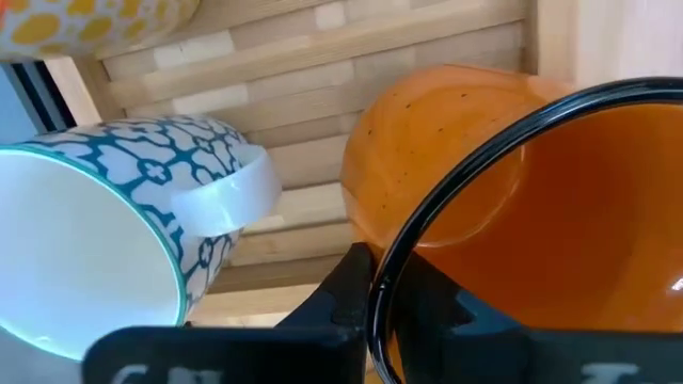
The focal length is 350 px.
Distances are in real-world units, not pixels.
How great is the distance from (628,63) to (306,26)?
15.5 cm

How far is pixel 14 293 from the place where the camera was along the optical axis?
4.59 inches

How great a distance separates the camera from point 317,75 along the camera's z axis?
0.595 feet

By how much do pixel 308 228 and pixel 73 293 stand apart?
0.394 feet

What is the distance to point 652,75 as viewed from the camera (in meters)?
0.161

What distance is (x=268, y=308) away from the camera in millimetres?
209

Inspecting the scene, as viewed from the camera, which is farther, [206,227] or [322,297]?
[206,227]

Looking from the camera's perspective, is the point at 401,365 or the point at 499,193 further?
the point at 499,193

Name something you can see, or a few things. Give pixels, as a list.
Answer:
- patterned white mug (107, 251)

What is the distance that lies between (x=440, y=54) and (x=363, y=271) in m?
0.131

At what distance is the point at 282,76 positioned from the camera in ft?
0.603

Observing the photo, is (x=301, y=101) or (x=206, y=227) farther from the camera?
(x=301, y=101)

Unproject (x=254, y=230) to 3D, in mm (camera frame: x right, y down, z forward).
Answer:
(-57, 23, 220)

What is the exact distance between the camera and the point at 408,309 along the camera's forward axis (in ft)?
0.254

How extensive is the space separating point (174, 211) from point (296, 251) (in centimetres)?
11.5

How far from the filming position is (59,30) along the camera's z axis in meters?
0.104

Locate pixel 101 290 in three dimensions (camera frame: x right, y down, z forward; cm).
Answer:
(-8.6, 3.4, 12.0)

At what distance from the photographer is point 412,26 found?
0.167m
